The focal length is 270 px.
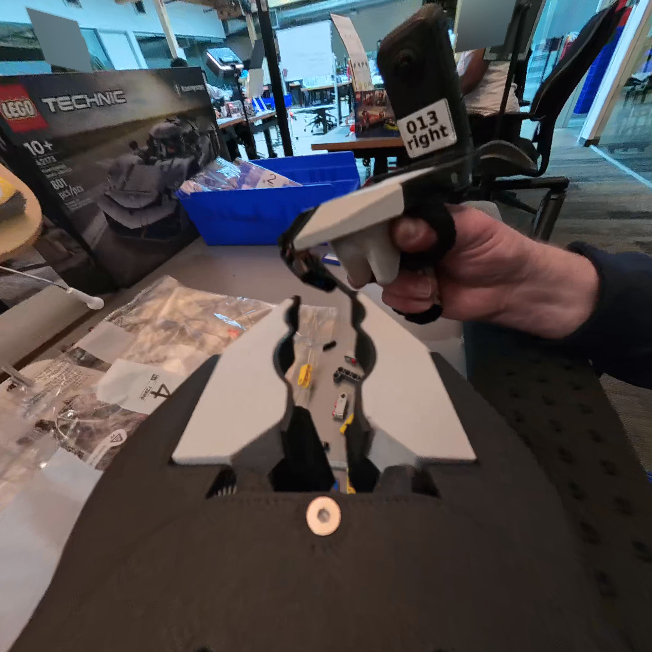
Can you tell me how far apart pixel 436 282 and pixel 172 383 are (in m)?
0.241

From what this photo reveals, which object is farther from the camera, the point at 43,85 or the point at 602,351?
the point at 43,85

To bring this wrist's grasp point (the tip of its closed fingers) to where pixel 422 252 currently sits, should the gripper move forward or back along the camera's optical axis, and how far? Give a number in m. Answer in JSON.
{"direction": "forward", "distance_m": 0.021}

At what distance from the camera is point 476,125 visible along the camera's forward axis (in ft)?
4.976

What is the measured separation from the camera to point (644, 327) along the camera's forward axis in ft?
0.686

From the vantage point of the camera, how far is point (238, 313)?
1.005 feet

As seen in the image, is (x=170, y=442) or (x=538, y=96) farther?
(x=538, y=96)

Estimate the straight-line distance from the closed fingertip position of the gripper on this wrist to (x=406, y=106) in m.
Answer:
0.165

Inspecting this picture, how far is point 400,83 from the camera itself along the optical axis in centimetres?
19.1

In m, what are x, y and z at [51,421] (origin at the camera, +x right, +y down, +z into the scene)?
(-0.248, 0.087, 0.248)

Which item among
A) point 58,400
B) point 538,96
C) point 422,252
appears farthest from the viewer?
point 538,96

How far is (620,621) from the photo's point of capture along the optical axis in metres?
0.126

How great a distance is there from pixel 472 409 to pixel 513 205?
257.0 centimetres

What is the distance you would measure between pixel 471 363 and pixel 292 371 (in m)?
0.170

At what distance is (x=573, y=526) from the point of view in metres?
0.150

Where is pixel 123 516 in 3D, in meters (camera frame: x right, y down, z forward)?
(-0.039, 0.037, 0.053)

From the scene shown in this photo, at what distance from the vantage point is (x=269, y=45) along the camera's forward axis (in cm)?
115.6

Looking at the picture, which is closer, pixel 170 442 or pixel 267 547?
pixel 267 547

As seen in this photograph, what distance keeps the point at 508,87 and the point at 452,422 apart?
6.112 ft

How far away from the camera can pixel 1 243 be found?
20.2cm

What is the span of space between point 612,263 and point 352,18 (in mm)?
7200

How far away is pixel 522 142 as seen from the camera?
5.377 ft

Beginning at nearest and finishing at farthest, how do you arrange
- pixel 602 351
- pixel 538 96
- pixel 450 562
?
pixel 450 562, pixel 602 351, pixel 538 96

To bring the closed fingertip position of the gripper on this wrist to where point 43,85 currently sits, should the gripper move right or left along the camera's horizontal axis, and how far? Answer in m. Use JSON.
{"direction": "left", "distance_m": 0.336}

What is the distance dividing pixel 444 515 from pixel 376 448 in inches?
0.88

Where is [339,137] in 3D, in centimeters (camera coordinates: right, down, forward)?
(7.8, -107.1, 155.4)

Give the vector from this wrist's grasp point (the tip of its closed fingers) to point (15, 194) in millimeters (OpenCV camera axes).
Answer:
(-229, -82, 50)
